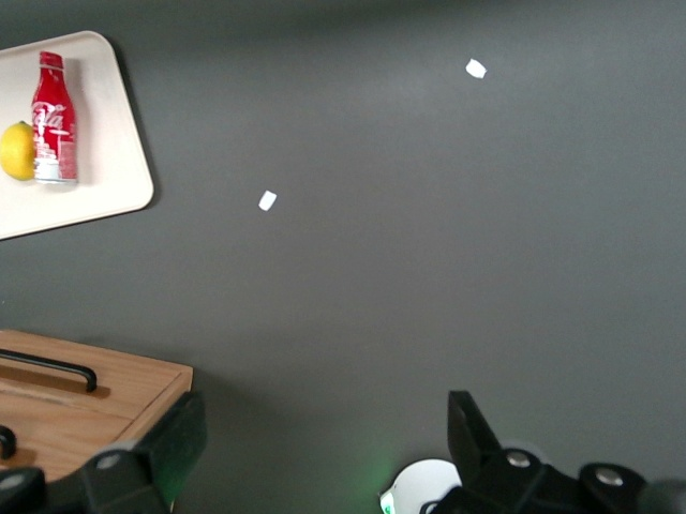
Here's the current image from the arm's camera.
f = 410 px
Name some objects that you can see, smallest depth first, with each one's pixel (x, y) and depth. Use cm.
- wooden box: [57, 425]; 49.5 cm
- red coca-cola bottle: [54, 124]; 59.3 cm
- yellow lemon: [17, 152]; 60.2 cm
- white tray: [115, 178]; 64.9 cm

